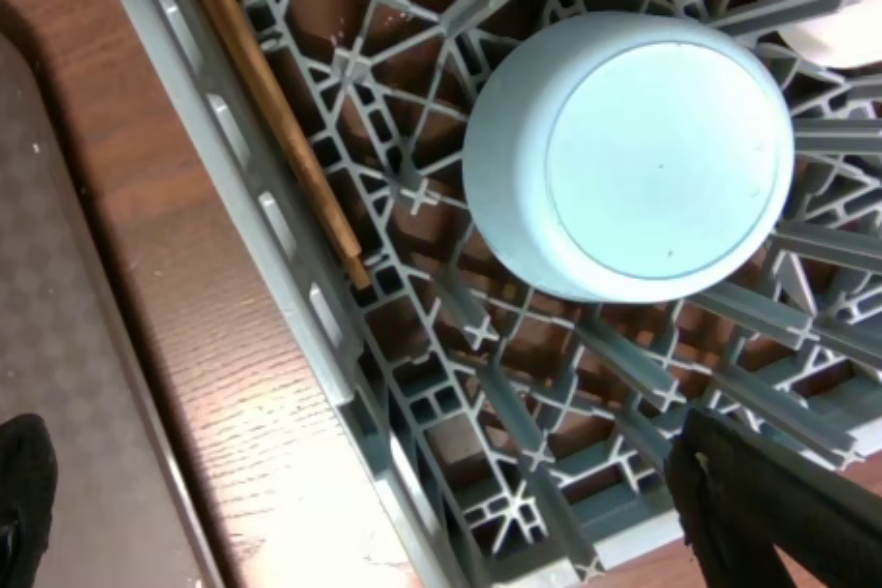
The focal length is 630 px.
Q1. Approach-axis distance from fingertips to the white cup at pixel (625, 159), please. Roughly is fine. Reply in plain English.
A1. It's 0.13 meters.

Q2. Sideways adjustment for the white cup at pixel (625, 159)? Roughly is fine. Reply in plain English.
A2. 0.09 meters to the right or so.

